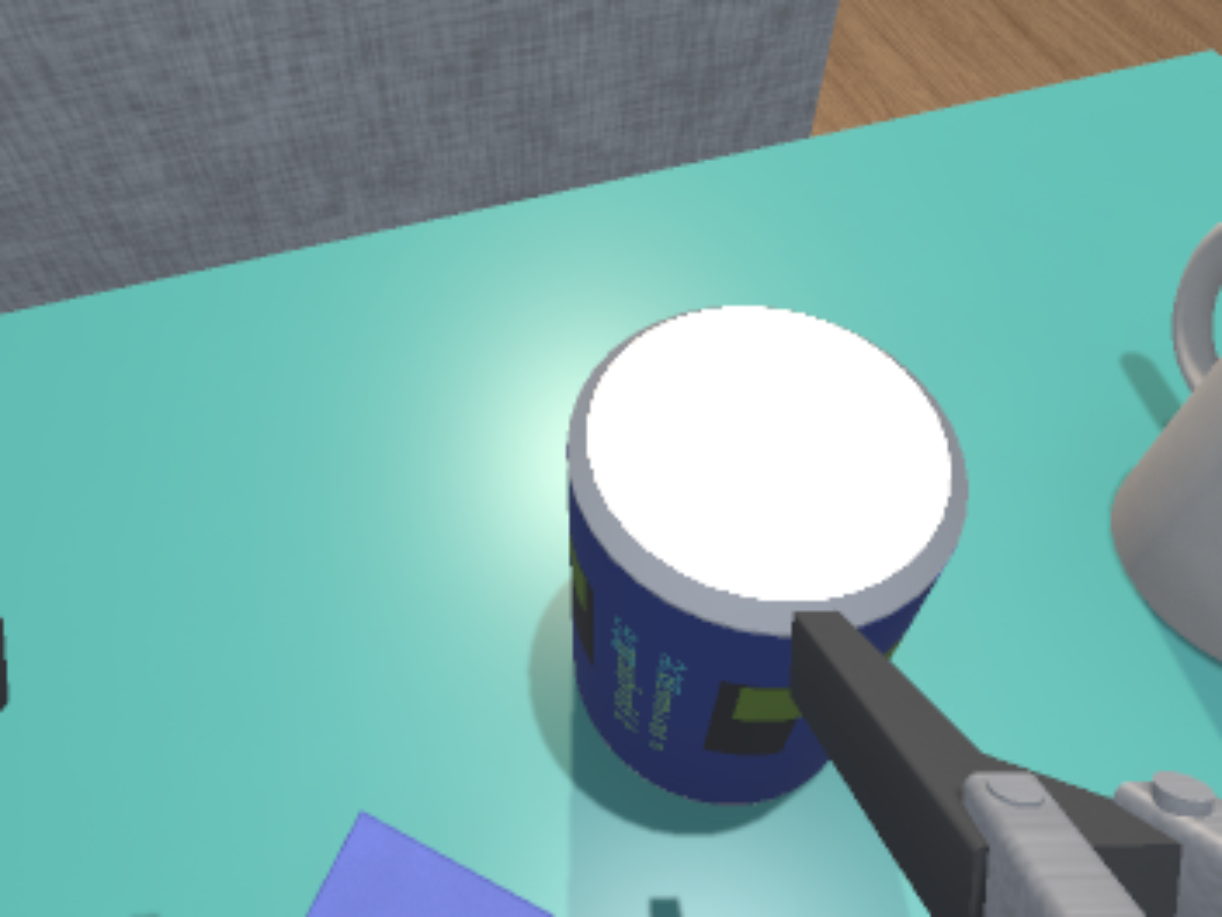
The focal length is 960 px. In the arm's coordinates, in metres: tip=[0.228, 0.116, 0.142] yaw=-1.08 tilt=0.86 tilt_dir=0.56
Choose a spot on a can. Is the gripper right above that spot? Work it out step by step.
Can: pixel (744, 529)
Where the gripper would land if lowered straight down: (483, 882)
Error right in the picture ≈ 0.057 m
Error up in the picture ≈ 0.032 m
Picture right, in the arm's axes = (cos(yaw), sin(yaw)) = (cos(-1.08), sin(-1.08)) = (0.471, -0.882)
Picture up, in the arm's axes = (-sin(yaw), cos(yaw)) = (0.882, 0.471)
Move = error right × picture right + error up × picture up = 0.057 × (0.471, -0.882) + 0.032 × (0.882, 0.471) = (0.055, -0.035) m
New position = tip + move = (0.228, 0.116) + (0.055, -0.035) = (0.283, 0.081) m
Distance to move = √(0.055² + (-0.035)²) = 0.065 m
Lined up (within 0.02 m)? 0.065 ≥ 0.02, so no
